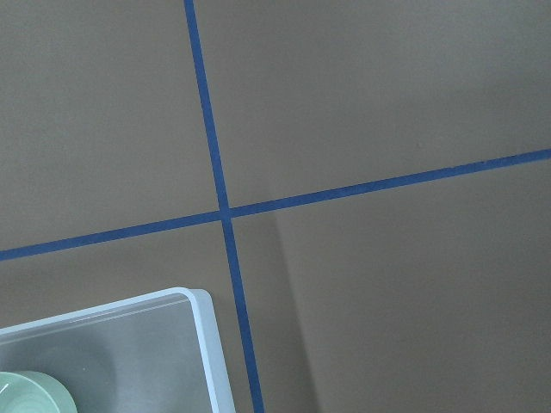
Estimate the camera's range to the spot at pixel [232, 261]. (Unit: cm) 39.8
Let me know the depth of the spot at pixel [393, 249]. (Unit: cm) 39.6
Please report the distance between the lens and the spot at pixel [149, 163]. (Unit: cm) 41.1
